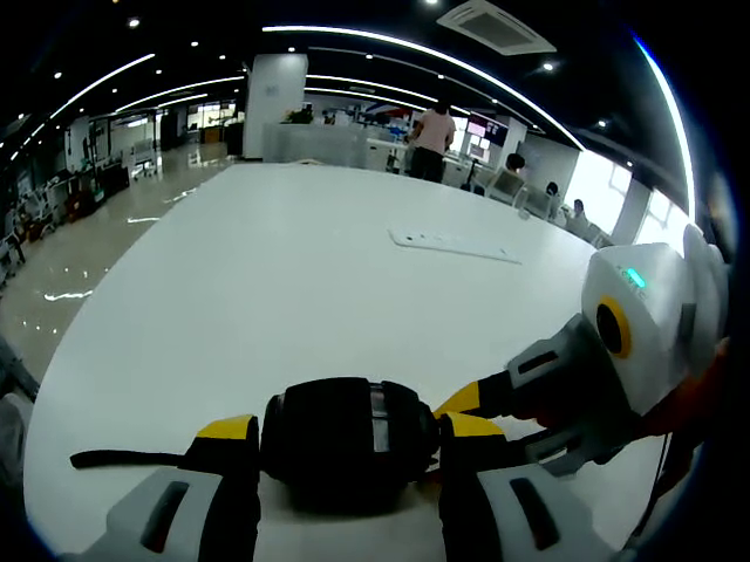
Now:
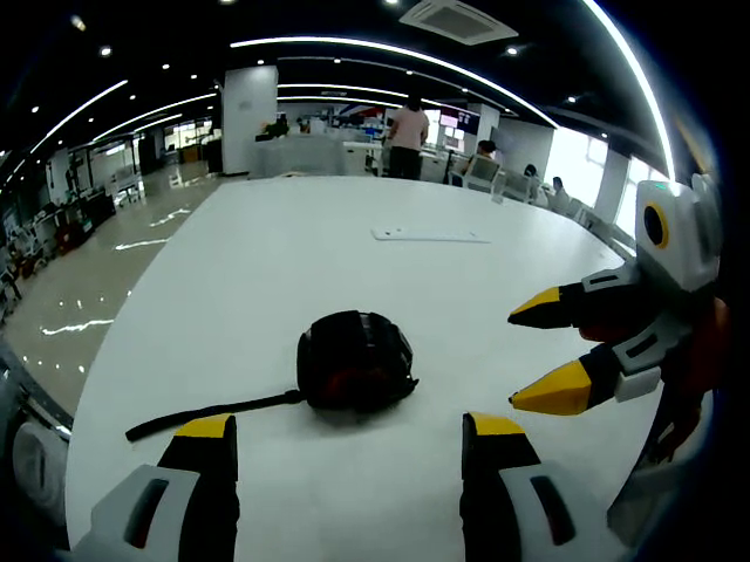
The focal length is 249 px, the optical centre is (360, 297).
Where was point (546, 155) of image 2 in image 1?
[569, 176]
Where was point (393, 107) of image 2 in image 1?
[420, 110]
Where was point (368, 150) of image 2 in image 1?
[391, 149]
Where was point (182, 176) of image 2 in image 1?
[201, 155]
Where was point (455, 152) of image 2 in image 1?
[479, 162]
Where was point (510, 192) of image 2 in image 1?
[530, 208]
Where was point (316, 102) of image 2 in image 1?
[344, 96]
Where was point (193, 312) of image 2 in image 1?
[160, 309]
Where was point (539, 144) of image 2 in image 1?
[563, 164]
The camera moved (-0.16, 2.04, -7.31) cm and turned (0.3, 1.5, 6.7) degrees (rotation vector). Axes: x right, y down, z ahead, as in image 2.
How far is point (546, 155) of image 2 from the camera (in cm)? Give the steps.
Match in image 1: (569, 176)
Lens distortion: too large to triangulate
Depth by eye: about 414.8 cm
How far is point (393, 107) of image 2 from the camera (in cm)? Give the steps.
Match in image 1: (420, 110)
Lens distortion: too large to triangulate
Depth by eye: about 490.4 cm
